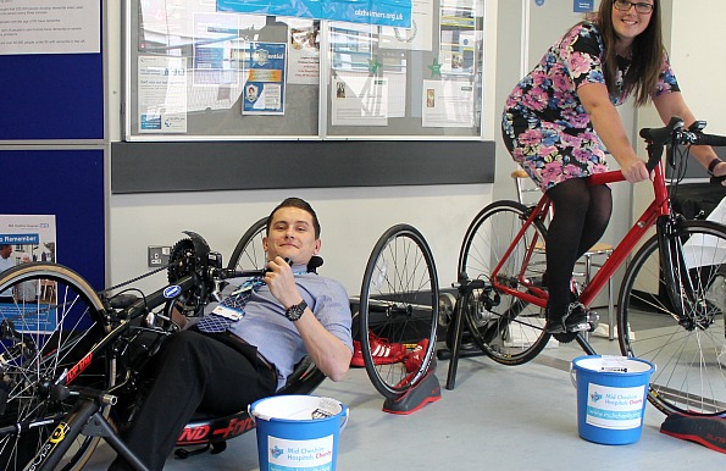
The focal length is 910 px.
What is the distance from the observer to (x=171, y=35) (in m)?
3.62

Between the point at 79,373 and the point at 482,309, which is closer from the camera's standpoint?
the point at 79,373

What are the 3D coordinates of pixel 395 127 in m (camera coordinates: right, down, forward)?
(0.15, -0.50, 4.20)

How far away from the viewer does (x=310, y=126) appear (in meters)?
4.00

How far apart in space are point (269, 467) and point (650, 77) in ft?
6.44

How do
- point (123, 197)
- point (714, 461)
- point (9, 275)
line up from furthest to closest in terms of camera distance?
point (123, 197) → point (714, 461) → point (9, 275)

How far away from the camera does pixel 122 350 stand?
2.44 m

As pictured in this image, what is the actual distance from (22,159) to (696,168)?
12.9 feet

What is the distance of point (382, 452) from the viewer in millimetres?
2902

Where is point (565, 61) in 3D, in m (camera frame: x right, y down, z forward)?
(0.72, -0.62, 3.26)

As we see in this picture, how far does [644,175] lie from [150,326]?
1.62m

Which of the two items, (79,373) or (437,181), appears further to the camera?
(437,181)

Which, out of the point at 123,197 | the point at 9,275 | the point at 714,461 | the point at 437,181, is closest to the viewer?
the point at 9,275

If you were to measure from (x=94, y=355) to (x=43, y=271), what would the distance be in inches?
10.0

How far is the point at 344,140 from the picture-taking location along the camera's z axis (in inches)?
159

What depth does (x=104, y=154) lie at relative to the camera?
3333 millimetres

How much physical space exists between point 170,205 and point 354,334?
903 millimetres

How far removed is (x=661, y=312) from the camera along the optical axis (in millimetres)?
5432

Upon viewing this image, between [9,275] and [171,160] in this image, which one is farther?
[171,160]

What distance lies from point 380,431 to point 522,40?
2641mm

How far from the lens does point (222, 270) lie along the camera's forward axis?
8.66ft

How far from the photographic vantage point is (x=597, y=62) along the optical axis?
320 centimetres

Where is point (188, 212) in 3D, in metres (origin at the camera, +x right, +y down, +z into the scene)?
(-0.71, -0.09, 3.72)
